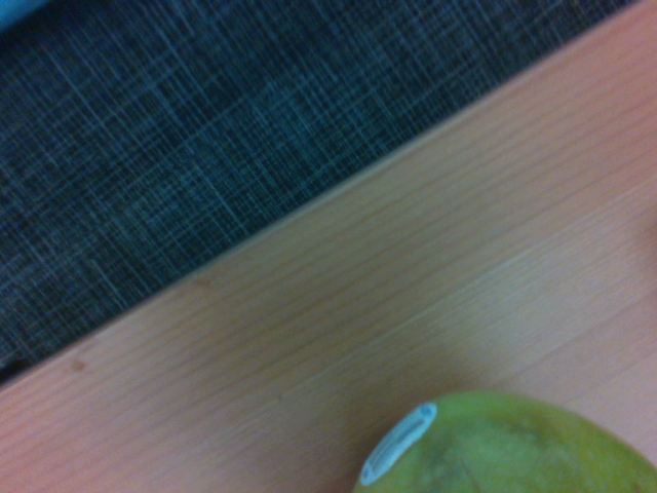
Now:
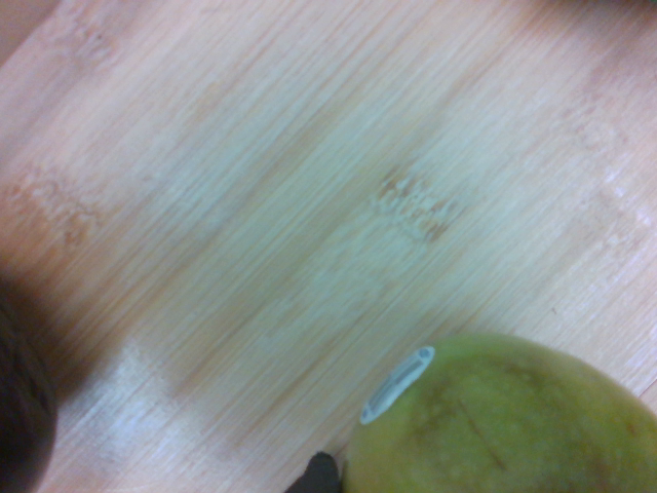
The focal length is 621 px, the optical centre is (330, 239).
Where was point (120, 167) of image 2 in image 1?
out of view
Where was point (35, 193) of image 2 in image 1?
out of view
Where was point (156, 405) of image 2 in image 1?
out of view
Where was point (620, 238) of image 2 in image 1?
out of view
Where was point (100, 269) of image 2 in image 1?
out of view
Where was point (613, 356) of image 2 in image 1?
out of view
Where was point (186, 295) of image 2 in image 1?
out of view
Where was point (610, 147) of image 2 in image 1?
out of view
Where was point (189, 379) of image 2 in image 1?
out of view
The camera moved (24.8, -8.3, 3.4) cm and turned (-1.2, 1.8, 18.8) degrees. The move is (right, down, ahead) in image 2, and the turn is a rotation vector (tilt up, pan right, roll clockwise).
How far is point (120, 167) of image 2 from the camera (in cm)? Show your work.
In image 1: out of view, so can't triangulate
Depth by eye ≈ 13.9 cm
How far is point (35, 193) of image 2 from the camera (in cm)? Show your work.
In image 1: out of view, so can't triangulate
Depth by eye ≈ 13.8 cm
